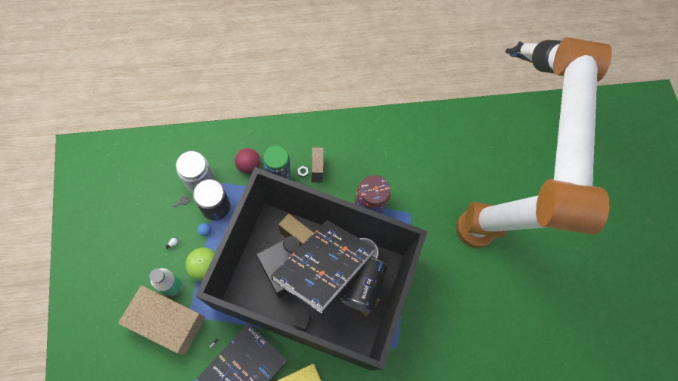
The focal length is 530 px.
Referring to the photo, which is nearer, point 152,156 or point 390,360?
point 390,360

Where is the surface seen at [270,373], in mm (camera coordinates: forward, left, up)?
(1201, 156, -415)

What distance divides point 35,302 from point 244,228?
50.09 inches

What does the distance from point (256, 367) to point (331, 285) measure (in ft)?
0.99

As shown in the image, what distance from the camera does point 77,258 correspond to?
128.6 cm

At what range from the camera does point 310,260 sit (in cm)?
111.7

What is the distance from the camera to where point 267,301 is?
127.7 cm

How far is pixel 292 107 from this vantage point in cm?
236.0

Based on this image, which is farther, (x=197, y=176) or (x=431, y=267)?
(x=431, y=267)

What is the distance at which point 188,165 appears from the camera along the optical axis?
4.119ft

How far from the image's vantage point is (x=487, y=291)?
4.336ft

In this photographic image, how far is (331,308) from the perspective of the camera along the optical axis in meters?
1.28

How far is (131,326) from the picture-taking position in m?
1.16

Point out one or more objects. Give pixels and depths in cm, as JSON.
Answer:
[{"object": "book", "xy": [323, 265], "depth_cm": 110.8}, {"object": "box", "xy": [317, 165], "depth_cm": 132.6}, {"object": "jar", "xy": [373, 193], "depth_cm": 124.9}, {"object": "ball", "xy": [247, 160], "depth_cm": 132.8}]

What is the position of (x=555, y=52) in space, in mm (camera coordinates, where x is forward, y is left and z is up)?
(1101, -450, 288)

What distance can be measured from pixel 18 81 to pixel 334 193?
5.744 ft

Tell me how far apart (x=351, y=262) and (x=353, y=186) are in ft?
1.05

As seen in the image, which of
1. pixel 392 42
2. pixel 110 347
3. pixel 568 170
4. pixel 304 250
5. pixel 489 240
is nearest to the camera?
pixel 568 170
